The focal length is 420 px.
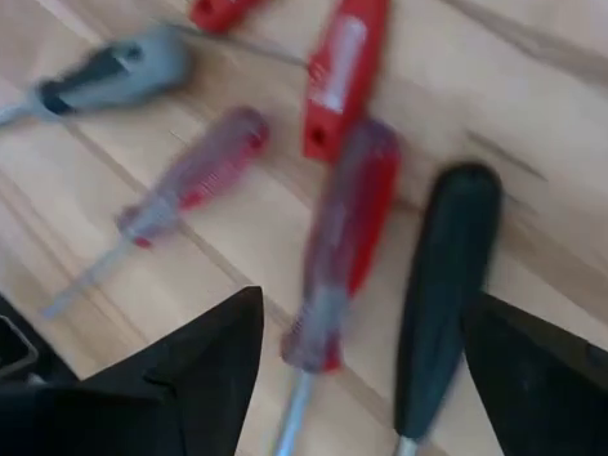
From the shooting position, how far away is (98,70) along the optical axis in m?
0.198

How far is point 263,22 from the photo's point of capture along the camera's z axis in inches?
7.49

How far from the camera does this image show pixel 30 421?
0.117 ft

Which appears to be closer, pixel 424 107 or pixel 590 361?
pixel 590 361

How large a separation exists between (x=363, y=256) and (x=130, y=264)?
144mm

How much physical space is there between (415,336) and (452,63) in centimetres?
10.7

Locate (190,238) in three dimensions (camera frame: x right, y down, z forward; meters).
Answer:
(-0.060, 0.006, 0.223)

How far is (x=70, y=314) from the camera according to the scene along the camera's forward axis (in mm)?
270

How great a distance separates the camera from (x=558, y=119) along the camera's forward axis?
0.148 meters

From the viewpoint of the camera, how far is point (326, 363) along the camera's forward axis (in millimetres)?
179

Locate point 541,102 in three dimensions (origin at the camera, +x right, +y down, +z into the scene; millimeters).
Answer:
(88, -47, 150)

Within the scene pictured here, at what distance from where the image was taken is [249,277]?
0.211 metres

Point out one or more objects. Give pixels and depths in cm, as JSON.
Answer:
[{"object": "red-handled", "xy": [345, 235], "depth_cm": 16.5}, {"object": "black-handled", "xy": [445, 286], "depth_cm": 14.8}]

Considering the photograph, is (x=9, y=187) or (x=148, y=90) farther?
(x=9, y=187)

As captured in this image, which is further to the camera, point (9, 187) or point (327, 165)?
point (9, 187)

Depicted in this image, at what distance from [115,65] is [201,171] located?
0.202 ft

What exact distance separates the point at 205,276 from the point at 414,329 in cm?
11.5

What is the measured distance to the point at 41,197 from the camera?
0.265 metres
